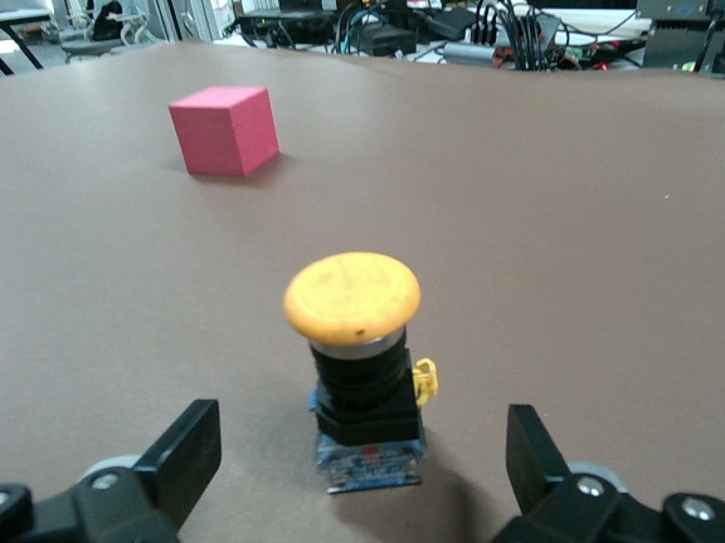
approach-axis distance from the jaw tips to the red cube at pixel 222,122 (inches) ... 9.2
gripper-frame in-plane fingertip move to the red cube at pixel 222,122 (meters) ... left by 0.128, up by 0.141
